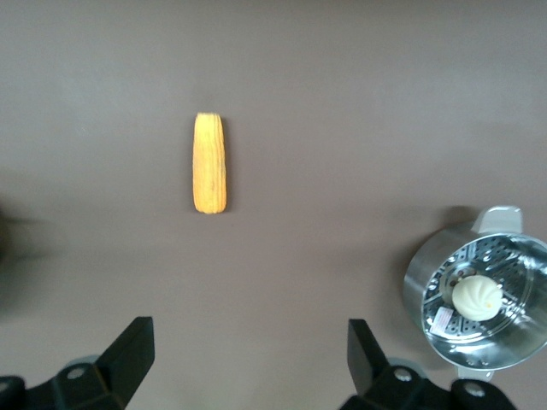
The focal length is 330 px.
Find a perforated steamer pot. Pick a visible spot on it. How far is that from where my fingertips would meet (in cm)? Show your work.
Where the fingertips would meet: at (253, 326), depth ≈ 16.4 cm
Perforated steamer pot: at (491, 248), depth ≈ 58.2 cm
Forward = object depth − fingertip depth = 58.2 − 16.4 = 41.8 cm
Right of the fingertips ≈ 39.3 cm
Down from the fingertips ≈ 1.5 cm
Straight-line distance = √(forward² + right² + down²) = √(41.8² + 39.3² + 1.5²) = 57.4 cm
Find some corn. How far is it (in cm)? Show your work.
Position in the image: (208, 162)
Edge pixels: (207, 112), (210, 212)
Size in pixels = √((210 − 207)² + (212 − 112)²) = 100 px
Real size ≈ 15.0 cm
Distance = focal length × real size / size in pixels = 330 × 15.0 / 100 = 49.5 cm
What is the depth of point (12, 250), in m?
0.57
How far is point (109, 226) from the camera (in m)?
0.56
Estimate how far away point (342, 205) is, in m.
0.56
